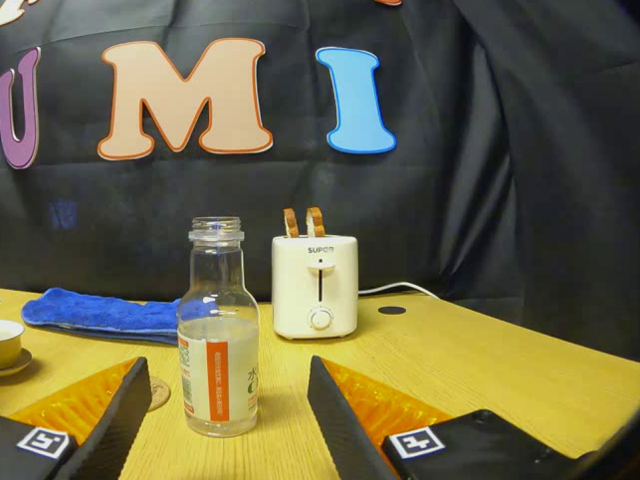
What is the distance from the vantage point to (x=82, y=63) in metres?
0.500

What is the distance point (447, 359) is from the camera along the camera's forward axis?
398mm

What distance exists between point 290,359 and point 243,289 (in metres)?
0.230

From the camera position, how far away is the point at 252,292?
2.271 feet

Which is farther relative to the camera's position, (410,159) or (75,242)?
(410,159)

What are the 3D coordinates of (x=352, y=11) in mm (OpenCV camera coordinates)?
(152, -721, 692)

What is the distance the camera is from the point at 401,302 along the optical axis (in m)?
0.738

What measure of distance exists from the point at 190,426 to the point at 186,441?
0.067 ft

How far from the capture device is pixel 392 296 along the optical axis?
31.63 inches

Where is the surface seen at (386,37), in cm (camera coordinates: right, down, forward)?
(23.5, -62.7, 72.1)

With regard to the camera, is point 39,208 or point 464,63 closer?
point 39,208

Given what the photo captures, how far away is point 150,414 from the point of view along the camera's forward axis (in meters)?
0.233

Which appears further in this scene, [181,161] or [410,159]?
[410,159]

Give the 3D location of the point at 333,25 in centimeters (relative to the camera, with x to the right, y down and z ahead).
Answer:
(8.4, -63.9, 67.8)

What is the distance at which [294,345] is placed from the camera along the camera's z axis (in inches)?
18.51

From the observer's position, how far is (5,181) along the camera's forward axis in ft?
1.583

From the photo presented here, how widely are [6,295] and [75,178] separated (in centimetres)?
39.4

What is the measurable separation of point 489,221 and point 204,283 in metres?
0.817

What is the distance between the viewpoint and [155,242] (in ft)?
2.043

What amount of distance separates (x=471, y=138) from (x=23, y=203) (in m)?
1.185

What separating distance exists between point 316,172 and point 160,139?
355 mm
